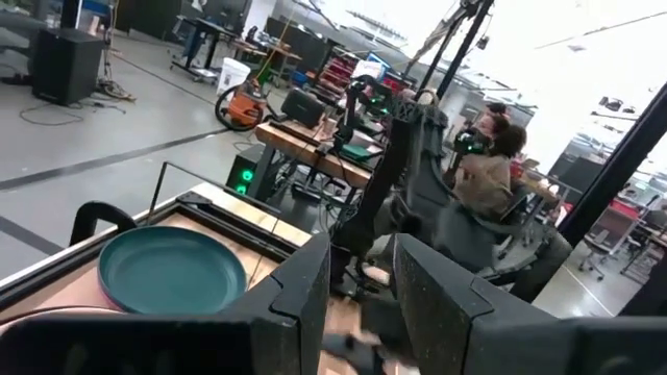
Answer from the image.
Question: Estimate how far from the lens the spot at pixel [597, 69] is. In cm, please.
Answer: approximately 435.3 centimeters

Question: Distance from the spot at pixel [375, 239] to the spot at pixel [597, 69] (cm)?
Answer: approximately 525.4 centimeters

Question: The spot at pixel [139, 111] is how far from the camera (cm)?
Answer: approximately 364.8 centimeters

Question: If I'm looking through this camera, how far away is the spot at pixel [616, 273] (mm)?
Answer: approximately 5123 millimeters

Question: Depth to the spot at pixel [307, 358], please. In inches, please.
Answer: approximately 2.5 inches

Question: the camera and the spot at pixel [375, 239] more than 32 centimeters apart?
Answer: yes

